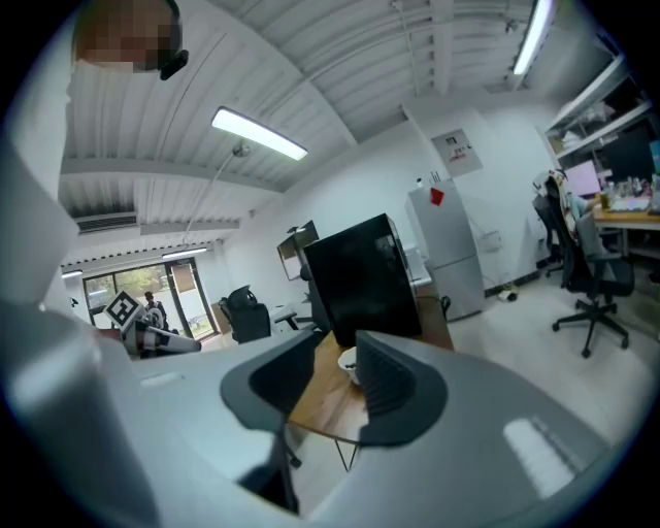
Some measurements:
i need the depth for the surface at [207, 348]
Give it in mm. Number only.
3323
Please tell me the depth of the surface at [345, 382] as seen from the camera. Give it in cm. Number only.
43.3
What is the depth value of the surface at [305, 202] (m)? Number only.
2.726
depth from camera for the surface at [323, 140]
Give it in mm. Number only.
1982
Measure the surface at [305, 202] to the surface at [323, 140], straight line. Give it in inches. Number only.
43.2
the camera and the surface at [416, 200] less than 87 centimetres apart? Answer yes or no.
no
